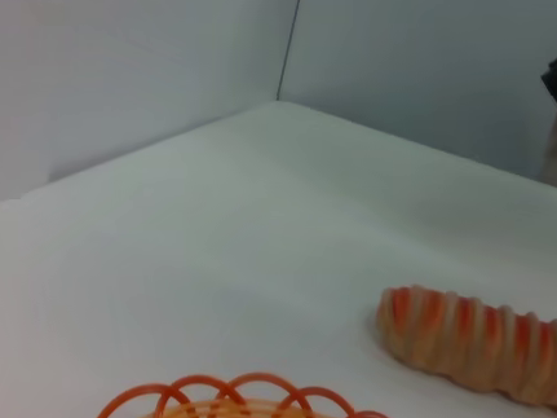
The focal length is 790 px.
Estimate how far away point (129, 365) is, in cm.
40.7
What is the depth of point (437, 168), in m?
0.79
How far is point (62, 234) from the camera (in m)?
0.52
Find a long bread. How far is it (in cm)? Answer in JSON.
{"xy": [499, 350], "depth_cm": 43.1}
